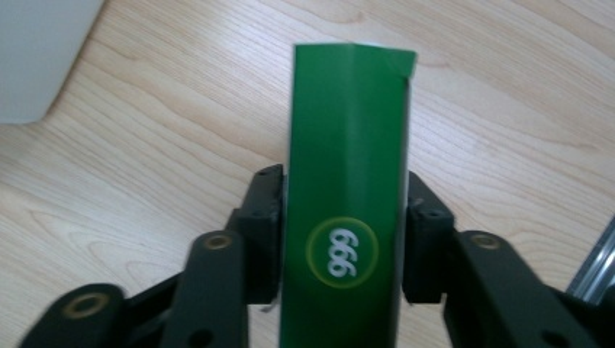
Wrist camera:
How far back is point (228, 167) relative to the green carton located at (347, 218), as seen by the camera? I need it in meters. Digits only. 0.133
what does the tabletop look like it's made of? wood or wood-effect laminate
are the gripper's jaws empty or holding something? holding something
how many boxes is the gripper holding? just one
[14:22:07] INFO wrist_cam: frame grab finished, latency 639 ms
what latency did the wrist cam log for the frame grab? 639 ms
